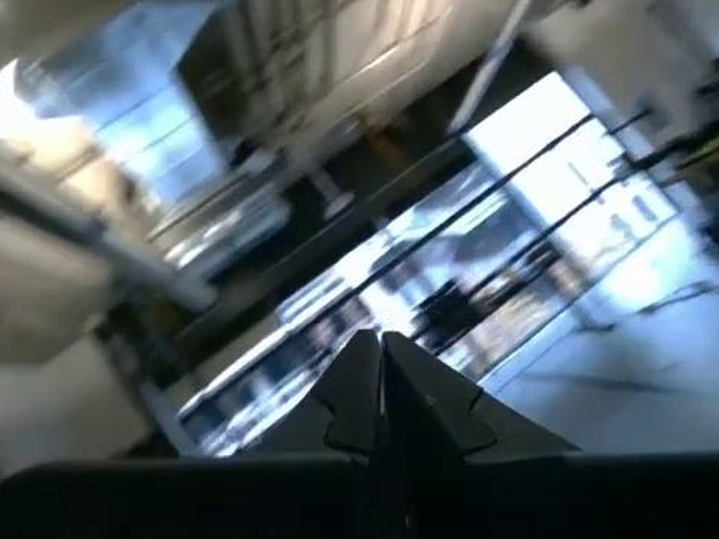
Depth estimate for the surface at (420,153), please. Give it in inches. 183.8 in
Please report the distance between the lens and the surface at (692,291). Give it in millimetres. 3759 mm
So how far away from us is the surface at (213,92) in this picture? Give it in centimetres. 305.3 cm
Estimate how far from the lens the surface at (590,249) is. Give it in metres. 4.435 m
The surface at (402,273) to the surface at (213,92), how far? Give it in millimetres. 2268 mm
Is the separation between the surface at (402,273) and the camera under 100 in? nope
